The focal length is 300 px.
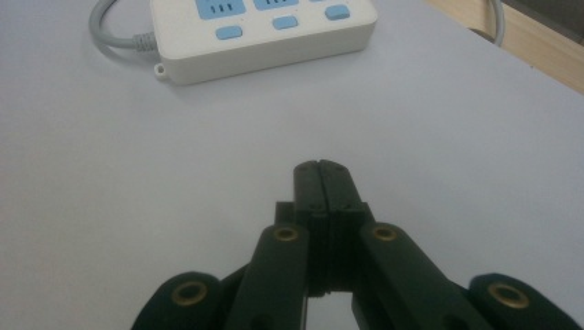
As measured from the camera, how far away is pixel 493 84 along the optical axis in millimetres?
252

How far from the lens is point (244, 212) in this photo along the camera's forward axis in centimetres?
19.1

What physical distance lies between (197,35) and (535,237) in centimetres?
26.9

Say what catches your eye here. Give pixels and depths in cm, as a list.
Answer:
- switch button (285,22): 22.2 cm

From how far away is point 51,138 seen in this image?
0.202 metres

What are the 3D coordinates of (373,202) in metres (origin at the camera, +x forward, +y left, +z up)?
(0.200, -0.055, -0.025)

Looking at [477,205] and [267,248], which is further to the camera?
[477,205]

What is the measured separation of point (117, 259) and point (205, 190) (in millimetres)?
64

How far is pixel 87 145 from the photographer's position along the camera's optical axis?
202 mm

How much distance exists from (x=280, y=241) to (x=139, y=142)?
17.2 centimetres

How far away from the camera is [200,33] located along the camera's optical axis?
212 millimetres

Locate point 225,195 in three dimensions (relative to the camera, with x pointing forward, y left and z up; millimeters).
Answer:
(194, 43, -20)

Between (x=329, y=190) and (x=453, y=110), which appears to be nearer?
(x=329, y=190)

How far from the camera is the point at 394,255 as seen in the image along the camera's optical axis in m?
0.065

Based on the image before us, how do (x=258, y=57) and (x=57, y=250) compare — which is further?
(x=258, y=57)

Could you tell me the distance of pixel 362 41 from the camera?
0.245 m

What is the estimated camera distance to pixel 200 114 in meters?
0.218

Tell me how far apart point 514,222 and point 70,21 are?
0.372m
